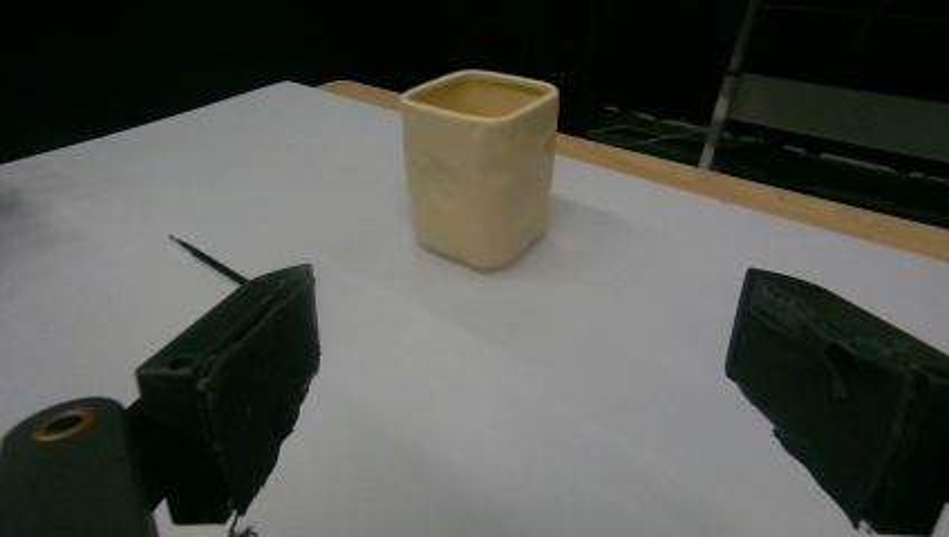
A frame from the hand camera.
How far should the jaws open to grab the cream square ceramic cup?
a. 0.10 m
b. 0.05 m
a.
